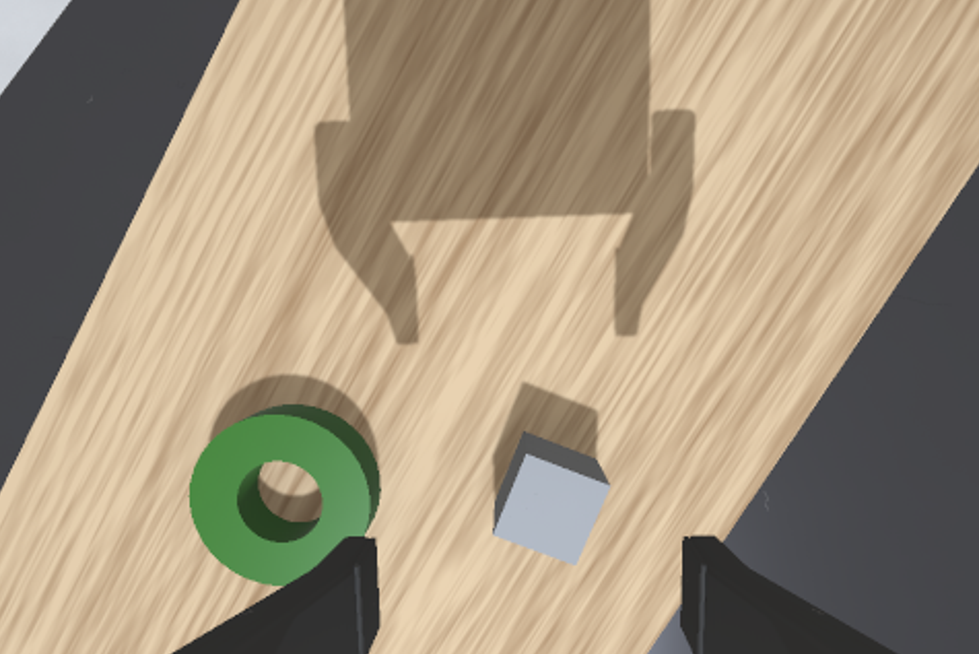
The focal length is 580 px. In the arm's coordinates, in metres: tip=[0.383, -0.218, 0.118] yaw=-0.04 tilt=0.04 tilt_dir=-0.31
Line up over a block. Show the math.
Block: pixel (549, 498)
Going straight down, the gripper lands at: (522, 490)
Error right in the picture ≈ 0.010 m
Error up in the picture ≈ -0.004 m
Picture right, in the arm's axes = (cos(yaw), sin(yaw)) = (cos(-0.04), sin(-0.04)) = (0.999, -0.040)
Picture up, in the arm's axes = (-sin(yaw), cos(yaw)) = (0.040, 0.999)
Move = error right × picture right + error up × picture up = 0.010 × (0.999, -0.040) + (-0.004) × (0.040, 0.999) = (0.010, -0.004) m
Target = tip + move = (0.383, -0.218) + (0.010, -0.004) = (0.393, -0.222) m
Distance to move = √(0.010² + (-0.004)²) = 0.011 m
Lined up before the move (within 0.02 m)? 0.011 < 0.02, so yes
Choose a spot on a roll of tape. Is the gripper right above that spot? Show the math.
Roll of tape: pixel (244, 508)
Going straight down, the gripper lands at: (522, 490)
Error right in the picture ≈ -0.106 m
Error up in the picture ≈ -0.012 m
Picture right, in the arm's axes = (cos(yaw), sin(yaw)) = (cos(-0.04), sin(-0.04)) = (0.999, -0.040)
Picture up, in the arm's axes = (-sin(yaw), cos(yaw)) = (0.040, 0.999)
Move = error right × picture right + error up × picture up = -0.106 × (0.999, -0.040) + (-0.012) × (0.040, 0.999) = (-0.106, -0.008) m
Target = tip + move = (0.383, -0.218) + (-0.106, -0.008) = (0.277, -0.226) m
Distance to move = √((-0.106)² + (-0.008)²) = 0.106 m
Lined up (within 0.02 m)? 0.106 ≥ 0.02, so no
